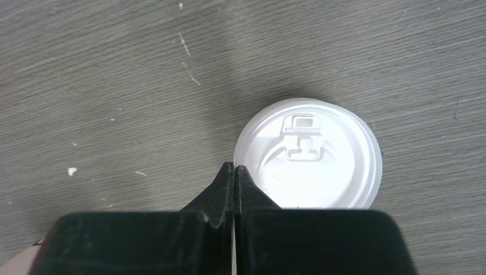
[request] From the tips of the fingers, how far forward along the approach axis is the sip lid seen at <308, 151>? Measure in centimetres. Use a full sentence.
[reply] Counting only the direction the gripper points, the sip lid seen at <308, 151> is ahead of the jaw tips by 1.8 centimetres.
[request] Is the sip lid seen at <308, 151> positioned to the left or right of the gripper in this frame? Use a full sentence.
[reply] Relative to the gripper, the sip lid seen at <308, 151> is on the right.
